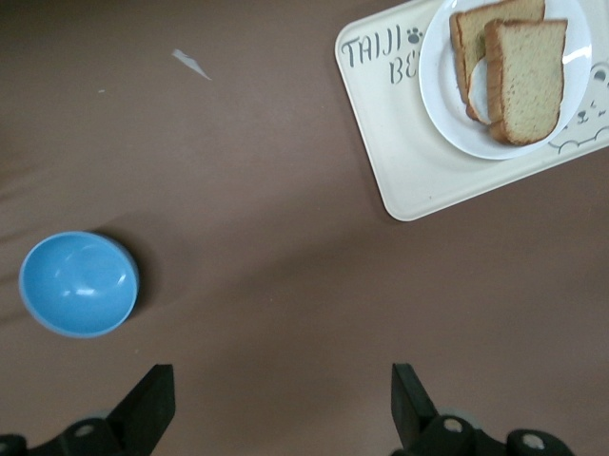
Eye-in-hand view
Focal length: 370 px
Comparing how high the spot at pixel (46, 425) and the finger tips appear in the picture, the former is lower.
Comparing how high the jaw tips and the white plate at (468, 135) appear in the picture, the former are lower.
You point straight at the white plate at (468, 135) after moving 22.7cm to the right and 16.3cm up.
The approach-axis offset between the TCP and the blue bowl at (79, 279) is 31.7cm.
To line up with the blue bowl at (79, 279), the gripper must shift left.
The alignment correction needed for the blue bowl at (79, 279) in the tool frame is 29.2cm to the left and 2.9cm down.
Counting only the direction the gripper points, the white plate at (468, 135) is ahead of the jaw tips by 34.7cm.
